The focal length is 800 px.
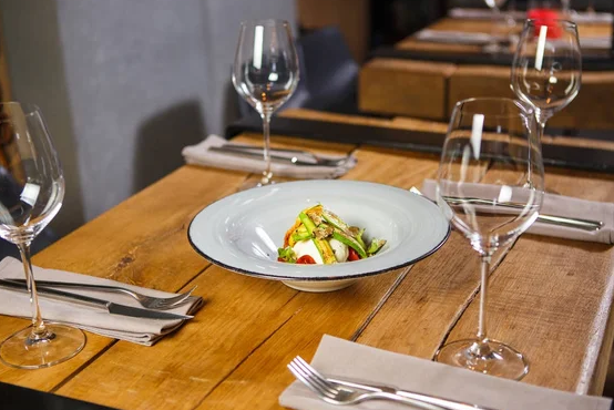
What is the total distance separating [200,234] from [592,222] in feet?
1.75

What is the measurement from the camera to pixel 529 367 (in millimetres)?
792

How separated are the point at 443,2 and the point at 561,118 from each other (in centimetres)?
333

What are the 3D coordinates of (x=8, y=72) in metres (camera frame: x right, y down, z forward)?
(-0.87, -0.38, 2.34)

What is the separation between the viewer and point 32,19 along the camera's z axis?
7.34 ft

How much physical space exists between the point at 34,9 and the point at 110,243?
134 centimetres

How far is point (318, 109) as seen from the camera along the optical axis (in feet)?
9.35

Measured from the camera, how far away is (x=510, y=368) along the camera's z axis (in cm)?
79

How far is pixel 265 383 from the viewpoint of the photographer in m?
0.78

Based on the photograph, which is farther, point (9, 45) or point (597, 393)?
point (9, 45)

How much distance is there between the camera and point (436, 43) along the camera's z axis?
275cm

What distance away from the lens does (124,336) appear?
862mm

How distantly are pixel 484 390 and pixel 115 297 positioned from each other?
0.44m

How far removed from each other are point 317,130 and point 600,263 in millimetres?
684

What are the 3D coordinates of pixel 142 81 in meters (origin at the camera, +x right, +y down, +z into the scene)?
(-0.53, -0.40, 2.59)

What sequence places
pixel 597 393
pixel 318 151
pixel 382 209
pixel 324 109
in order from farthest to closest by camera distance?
pixel 324 109
pixel 318 151
pixel 382 209
pixel 597 393

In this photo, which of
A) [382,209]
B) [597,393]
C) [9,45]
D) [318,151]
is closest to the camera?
[597,393]

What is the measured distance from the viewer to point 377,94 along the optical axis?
2558mm

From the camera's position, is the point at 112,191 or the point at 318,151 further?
the point at 112,191

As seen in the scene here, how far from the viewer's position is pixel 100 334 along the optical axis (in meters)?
0.87

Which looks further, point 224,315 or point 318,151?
point 318,151

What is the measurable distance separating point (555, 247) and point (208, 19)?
2.09 m

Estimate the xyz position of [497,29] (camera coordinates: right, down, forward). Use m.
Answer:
(0.70, -0.64, 2.95)
